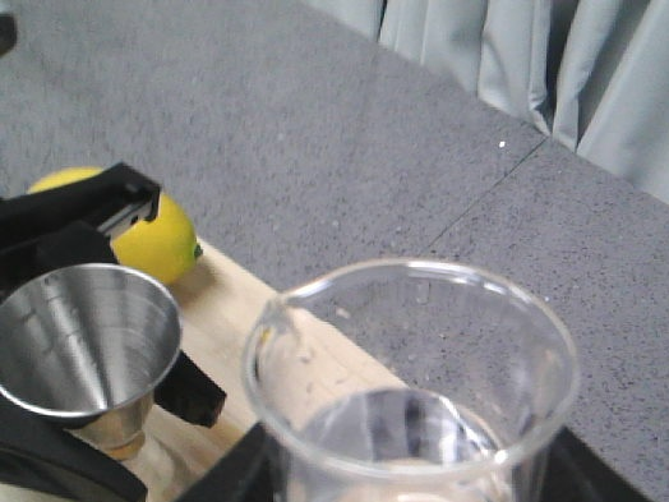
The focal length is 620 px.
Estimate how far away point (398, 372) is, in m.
0.153
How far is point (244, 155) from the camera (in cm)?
46.3
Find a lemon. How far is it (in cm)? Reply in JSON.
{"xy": [160, 248], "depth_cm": 30.2}
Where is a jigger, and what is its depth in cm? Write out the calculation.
Pixel: (90, 331)
Edge pixels: (53, 420), (114, 264)
Size in pixels = sqrt((114 - 53)**2 + (420 - 264)**2) = 168 px
Real size ~ 4.4 cm
Distance from the camera = focal length * real size / size in pixels = 620 * 4.4 / 168 = 16.2 cm
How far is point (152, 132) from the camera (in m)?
0.455
